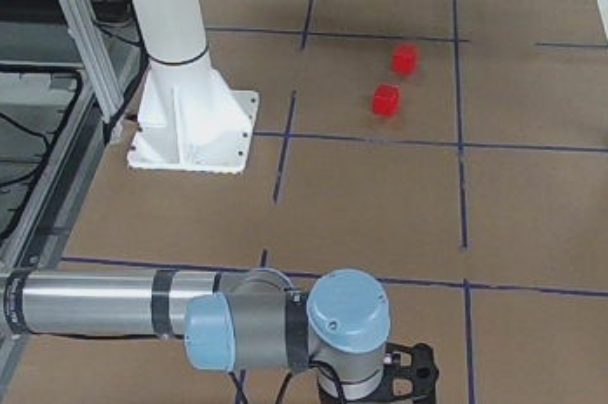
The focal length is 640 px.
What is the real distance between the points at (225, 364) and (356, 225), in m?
0.755
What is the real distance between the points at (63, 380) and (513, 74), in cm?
126.4
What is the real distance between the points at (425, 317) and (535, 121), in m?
0.633
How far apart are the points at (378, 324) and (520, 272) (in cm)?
74.7
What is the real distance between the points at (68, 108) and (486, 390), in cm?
224.7
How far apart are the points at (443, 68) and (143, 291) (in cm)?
117.3
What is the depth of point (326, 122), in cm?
151.2
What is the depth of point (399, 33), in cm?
171.4
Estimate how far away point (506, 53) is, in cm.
168.4
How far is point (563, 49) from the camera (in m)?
1.676
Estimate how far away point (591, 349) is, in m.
1.161
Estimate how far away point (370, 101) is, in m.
1.549
